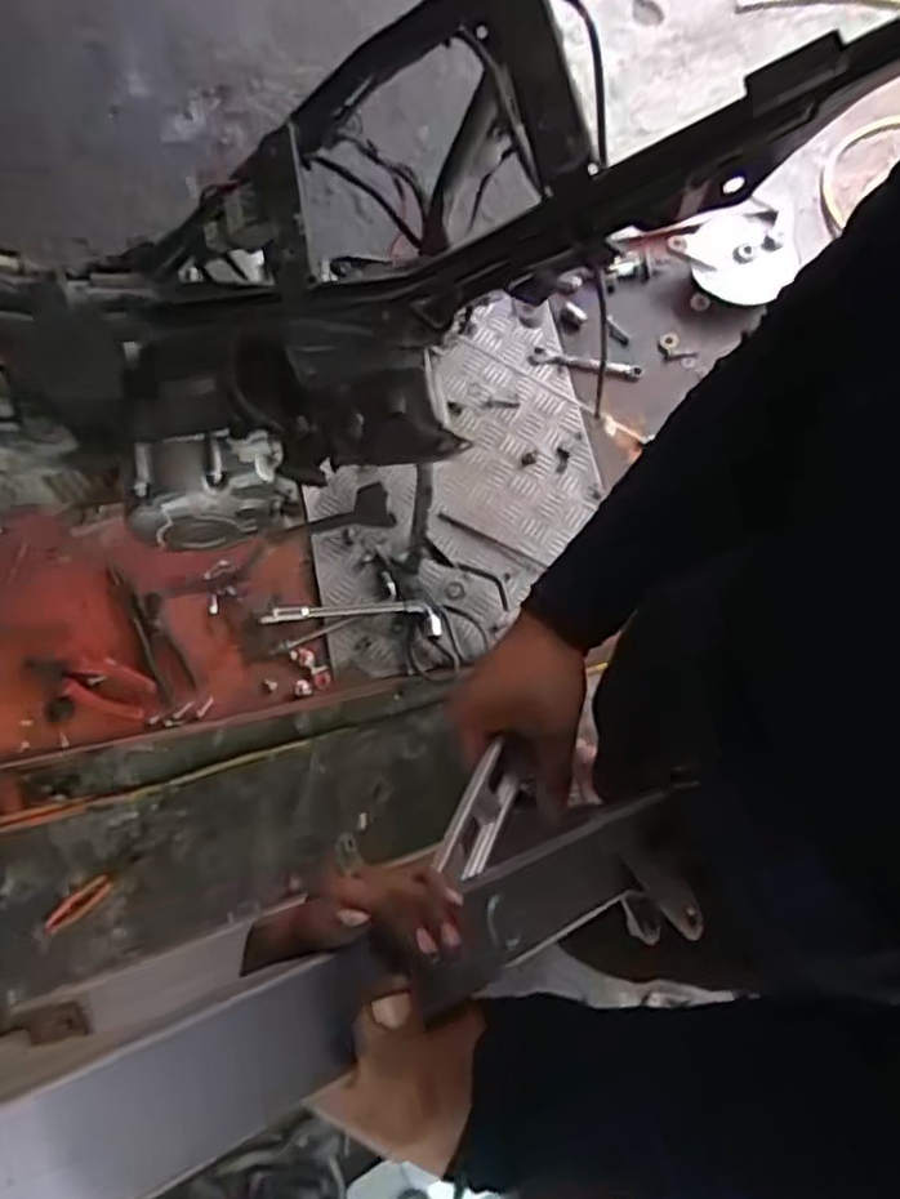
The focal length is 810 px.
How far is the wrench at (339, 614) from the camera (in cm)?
104.6
